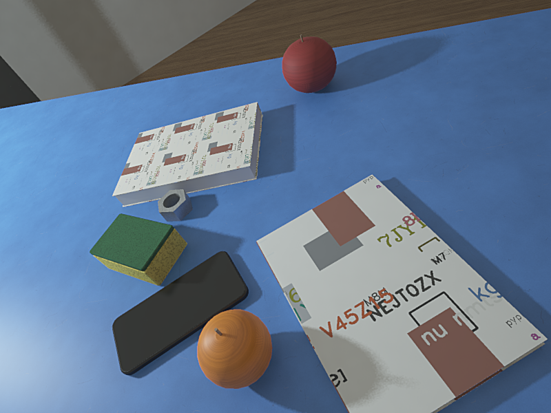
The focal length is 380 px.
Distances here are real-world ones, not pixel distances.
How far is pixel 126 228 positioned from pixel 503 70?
20.51 inches

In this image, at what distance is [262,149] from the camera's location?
0.544 meters

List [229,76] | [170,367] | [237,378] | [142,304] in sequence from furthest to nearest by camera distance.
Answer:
[229,76] → [142,304] → [170,367] → [237,378]

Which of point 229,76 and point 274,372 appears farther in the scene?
point 229,76

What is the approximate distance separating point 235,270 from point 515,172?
0.308 meters

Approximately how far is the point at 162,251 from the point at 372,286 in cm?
23.5

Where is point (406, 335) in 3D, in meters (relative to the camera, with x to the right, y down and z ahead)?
(0.106, 0.105, 0.308)

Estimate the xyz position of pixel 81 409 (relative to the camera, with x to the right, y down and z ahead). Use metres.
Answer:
(-0.189, 0.198, 0.368)

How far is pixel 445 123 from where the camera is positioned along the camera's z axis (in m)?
0.463

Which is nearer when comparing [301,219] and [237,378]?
[237,378]

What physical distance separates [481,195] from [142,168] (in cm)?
44.5

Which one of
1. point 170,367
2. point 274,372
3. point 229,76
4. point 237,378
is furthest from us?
point 229,76

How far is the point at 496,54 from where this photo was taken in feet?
1.694

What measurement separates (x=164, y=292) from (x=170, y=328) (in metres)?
0.047

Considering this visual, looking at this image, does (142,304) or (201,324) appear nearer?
(201,324)

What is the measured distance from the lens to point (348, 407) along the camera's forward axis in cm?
28.8

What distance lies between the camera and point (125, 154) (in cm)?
65.4

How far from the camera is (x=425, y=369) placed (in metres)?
0.288

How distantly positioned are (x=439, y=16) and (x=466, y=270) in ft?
7.949

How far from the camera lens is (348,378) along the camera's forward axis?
301mm

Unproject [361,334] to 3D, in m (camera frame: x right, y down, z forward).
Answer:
(0.073, 0.109, 0.320)

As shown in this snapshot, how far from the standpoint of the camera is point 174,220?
19.72 inches

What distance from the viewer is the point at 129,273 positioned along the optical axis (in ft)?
1.483
